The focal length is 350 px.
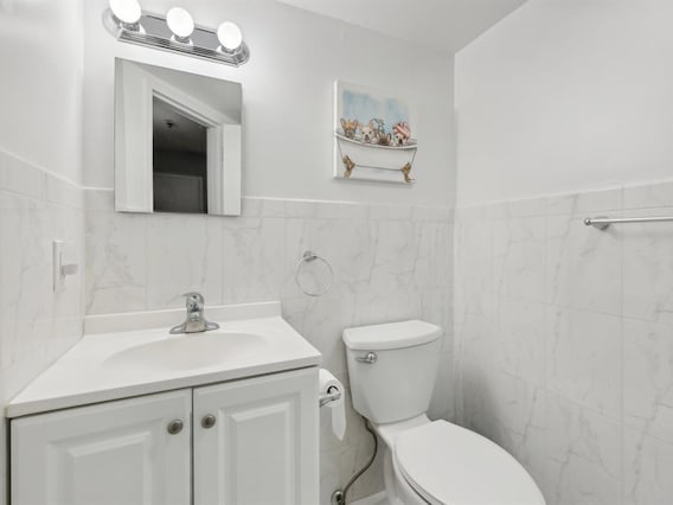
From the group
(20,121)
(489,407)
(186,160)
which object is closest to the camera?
(20,121)

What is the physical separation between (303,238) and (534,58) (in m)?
1.23

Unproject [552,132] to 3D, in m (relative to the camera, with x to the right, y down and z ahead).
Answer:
(0.86, -0.48, 1.34)

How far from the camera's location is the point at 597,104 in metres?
1.19

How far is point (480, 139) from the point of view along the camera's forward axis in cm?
167

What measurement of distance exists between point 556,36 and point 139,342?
1893 millimetres

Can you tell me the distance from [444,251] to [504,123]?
66 cm

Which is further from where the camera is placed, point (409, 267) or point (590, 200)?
point (409, 267)

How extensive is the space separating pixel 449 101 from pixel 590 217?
974mm

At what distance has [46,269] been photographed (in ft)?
2.94

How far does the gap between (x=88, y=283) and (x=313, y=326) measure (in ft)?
2.73

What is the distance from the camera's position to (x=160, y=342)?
115 centimetres

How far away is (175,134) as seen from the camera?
1.30 m

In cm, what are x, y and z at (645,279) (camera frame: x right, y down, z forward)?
(98, 8, 105)

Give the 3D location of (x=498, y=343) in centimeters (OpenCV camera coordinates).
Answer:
(75, 42, 157)

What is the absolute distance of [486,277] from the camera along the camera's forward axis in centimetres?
163

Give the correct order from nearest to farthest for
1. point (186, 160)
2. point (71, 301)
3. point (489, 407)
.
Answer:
point (71, 301), point (186, 160), point (489, 407)

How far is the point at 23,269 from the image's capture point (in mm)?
770

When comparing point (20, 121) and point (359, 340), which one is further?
point (359, 340)

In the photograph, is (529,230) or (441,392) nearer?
(529,230)

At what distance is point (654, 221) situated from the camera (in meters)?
0.99

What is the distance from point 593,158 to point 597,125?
12 cm

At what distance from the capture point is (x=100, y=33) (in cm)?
122
